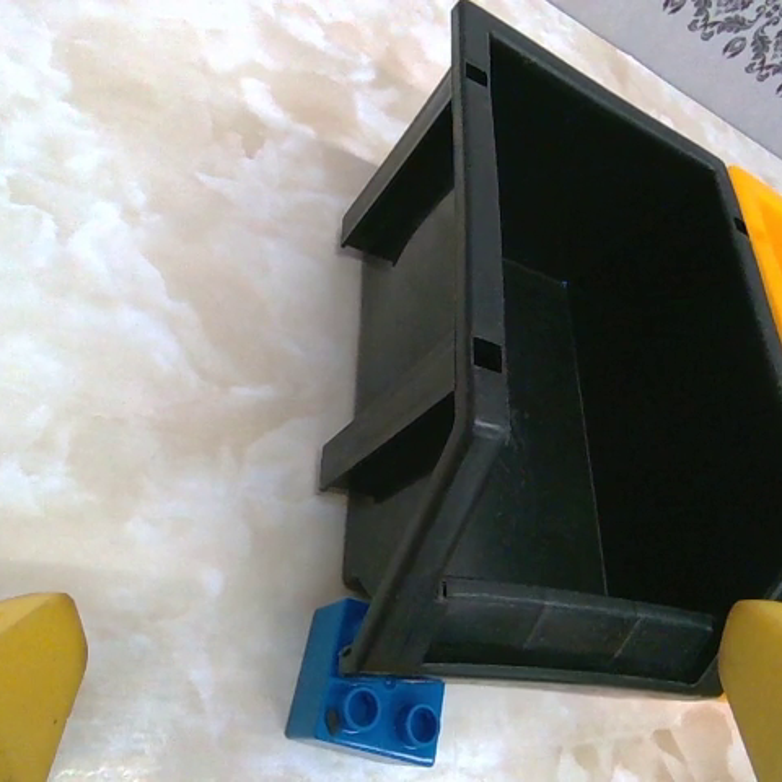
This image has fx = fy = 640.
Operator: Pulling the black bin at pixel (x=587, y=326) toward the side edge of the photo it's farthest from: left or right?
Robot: left
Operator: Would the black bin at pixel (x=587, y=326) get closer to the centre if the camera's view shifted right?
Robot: yes
